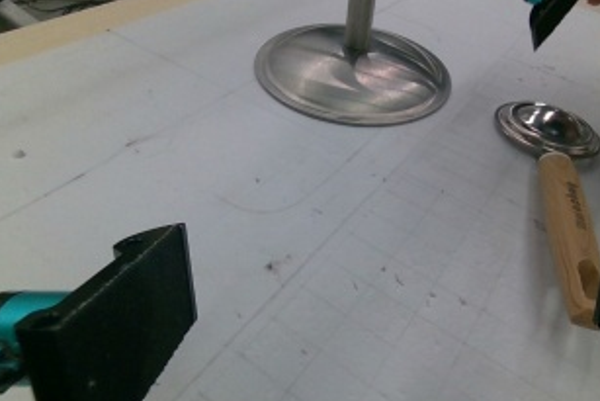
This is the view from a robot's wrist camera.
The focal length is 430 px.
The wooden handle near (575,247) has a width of 21 millimeters.
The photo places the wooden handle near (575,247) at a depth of 190 millimeters.
